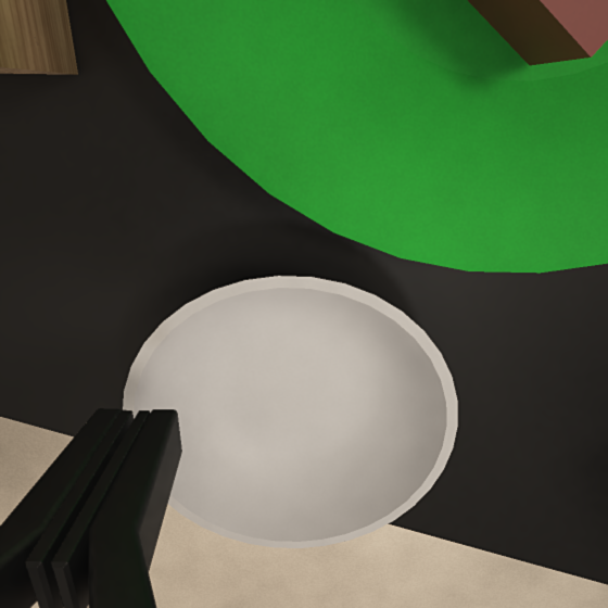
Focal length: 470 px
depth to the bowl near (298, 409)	15.3 cm
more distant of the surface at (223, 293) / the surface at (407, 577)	the surface at (407, 577)
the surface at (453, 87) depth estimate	11.3 cm
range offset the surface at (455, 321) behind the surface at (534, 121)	3.1 cm
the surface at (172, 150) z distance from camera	12.4 cm
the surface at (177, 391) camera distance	14.1 cm
